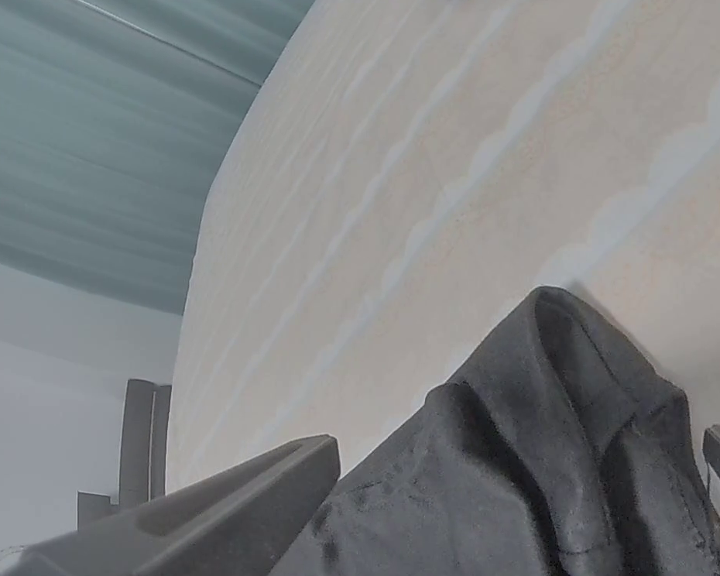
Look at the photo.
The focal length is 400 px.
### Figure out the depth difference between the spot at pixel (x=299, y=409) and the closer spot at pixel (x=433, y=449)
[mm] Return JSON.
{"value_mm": 159}

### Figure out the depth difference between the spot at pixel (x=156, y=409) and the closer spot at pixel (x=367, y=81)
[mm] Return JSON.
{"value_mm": 1962}

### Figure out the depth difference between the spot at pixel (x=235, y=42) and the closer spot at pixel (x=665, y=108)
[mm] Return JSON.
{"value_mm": 1257}

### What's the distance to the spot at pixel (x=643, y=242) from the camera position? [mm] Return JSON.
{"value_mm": 99}

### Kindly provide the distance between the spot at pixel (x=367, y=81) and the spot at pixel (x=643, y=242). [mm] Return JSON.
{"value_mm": 309}

